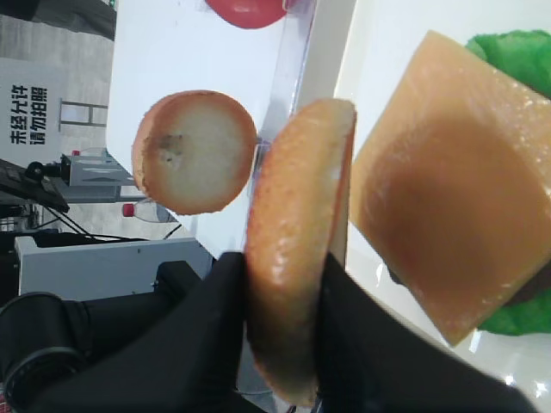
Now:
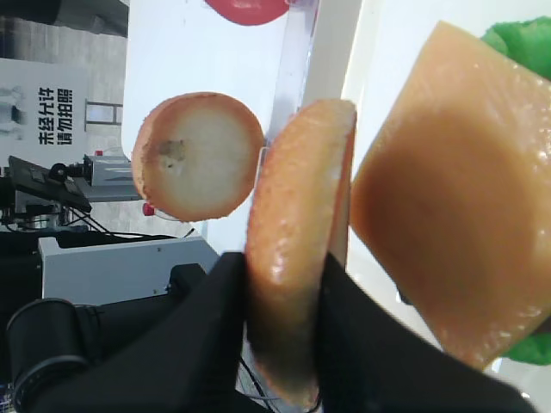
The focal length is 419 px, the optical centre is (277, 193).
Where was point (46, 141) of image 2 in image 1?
[18, 140]
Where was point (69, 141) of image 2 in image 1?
[42, 141]
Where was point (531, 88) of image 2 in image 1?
[508, 89]
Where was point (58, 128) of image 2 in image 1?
[31, 127]
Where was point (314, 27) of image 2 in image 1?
[310, 34]
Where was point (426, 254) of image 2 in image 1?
[415, 236]
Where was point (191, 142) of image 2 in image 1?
[189, 137]
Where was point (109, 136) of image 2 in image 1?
[83, 137]
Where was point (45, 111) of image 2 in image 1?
[17, 109]
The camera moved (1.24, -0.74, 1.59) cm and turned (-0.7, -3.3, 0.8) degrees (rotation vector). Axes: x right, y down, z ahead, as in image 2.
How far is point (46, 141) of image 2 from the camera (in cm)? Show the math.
In image 1: (18, 140)
Lens distortion: small
Corrected for the turn = (18, 140) rotated by (0.7, 3.3, -0.8) degrees = (49, 140)
Shift in x = 49 - 46 = 3 px, too small to triangulate
Depth ≈ 237.7 cm
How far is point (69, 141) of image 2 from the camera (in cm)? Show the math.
In image 1: (42, 141)
Lens distortion: small
Corrected for the turn = (42, 141) rotated by (0.7, 3.3, -0.8) degrees = (72, 140)
Shift in x = 72 - 69 = 3 px, too small to triangulate
Depth ≈ 243.9 cm
